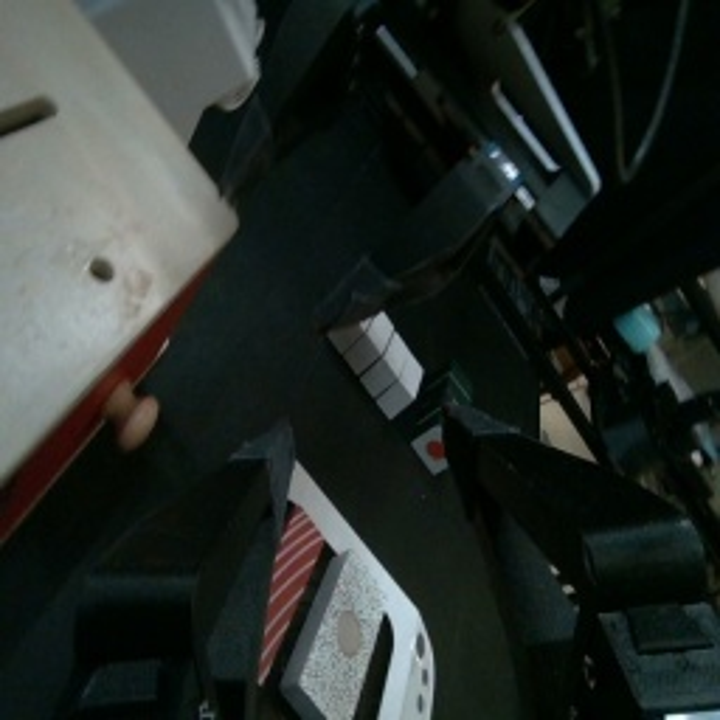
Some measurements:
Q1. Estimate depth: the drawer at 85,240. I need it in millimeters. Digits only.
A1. 166

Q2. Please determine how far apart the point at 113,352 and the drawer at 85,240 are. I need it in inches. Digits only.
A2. 1.5

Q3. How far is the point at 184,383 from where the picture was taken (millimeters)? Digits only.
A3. 272

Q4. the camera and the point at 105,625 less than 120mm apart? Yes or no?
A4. yes

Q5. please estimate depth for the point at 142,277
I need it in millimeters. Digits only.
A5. 175

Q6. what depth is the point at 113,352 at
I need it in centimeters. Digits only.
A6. 15.7

